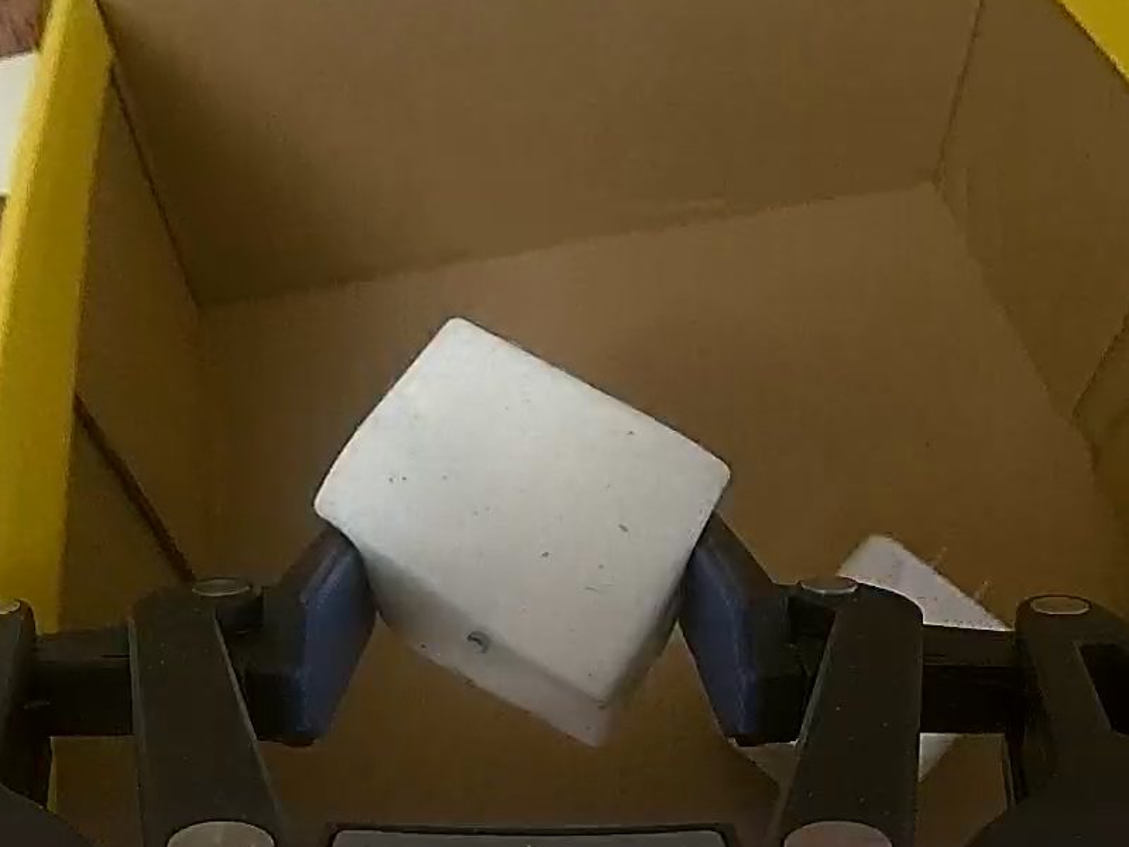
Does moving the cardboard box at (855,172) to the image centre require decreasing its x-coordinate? yes
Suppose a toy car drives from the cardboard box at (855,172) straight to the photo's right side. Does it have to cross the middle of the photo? no
